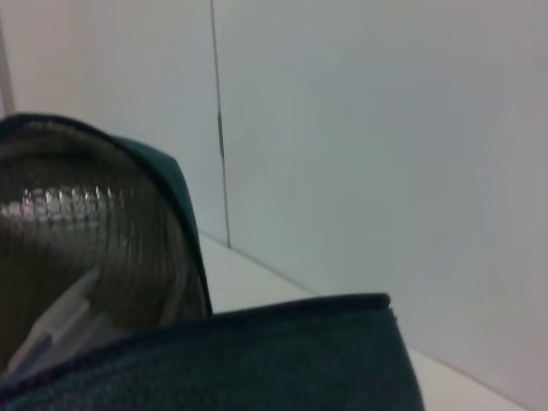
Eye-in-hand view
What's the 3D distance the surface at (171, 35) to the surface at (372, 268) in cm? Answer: ~29.1 cm.
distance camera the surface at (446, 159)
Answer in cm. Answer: ~35.5 cm.
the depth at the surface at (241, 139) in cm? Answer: ~51.7 cm.
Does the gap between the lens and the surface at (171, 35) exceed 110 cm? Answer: No.
